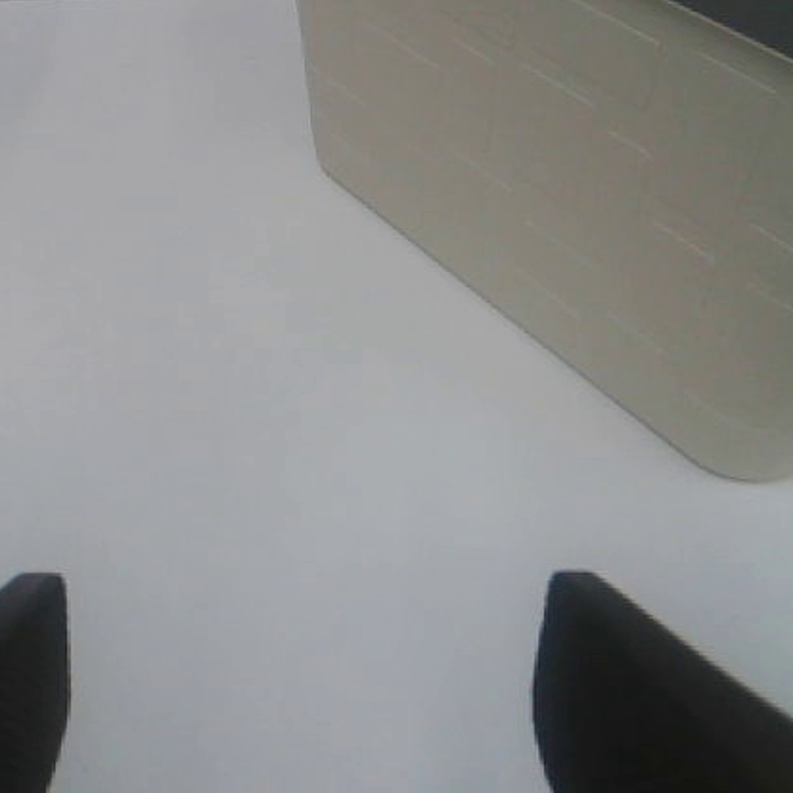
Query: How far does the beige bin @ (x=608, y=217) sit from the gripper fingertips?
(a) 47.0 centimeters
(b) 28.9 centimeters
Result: (b)
